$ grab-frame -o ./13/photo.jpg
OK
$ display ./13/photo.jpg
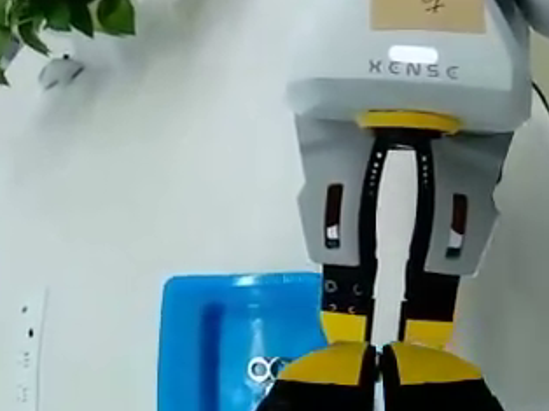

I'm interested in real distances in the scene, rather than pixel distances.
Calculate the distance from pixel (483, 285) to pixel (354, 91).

23.5 centimeters.

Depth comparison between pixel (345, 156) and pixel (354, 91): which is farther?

Pixel (345, 156).

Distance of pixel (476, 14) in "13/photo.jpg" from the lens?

6.1 centimeters.

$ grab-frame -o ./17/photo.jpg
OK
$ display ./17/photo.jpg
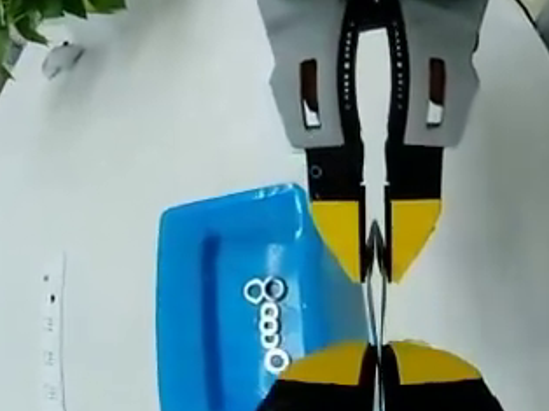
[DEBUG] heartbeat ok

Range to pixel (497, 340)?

20.2 centimeters.

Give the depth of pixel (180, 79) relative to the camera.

43.4 centimeters.

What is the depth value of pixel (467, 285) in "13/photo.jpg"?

24.9 centimeters.

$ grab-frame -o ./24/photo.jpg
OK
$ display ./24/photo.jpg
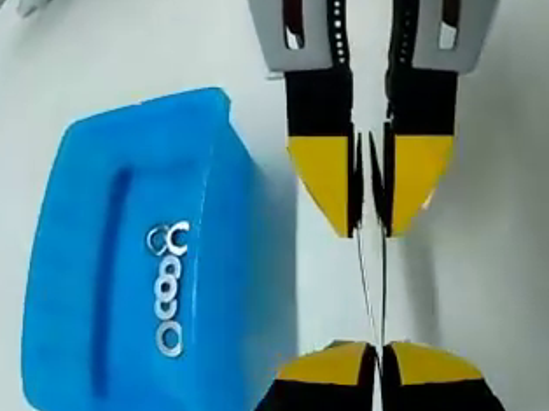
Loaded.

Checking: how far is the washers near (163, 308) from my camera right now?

19.3 centimeters.

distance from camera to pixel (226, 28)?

27.9 centimeters.

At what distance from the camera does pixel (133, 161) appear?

23.4 centimeters.

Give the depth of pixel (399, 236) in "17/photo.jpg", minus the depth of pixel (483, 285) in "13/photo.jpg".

-9.7 centimeters.

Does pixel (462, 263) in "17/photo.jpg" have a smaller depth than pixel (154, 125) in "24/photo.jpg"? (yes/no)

No.

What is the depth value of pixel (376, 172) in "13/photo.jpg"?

15.0 centimeters.

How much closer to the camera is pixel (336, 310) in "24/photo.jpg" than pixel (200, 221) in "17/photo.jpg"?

12.7 centimeters.

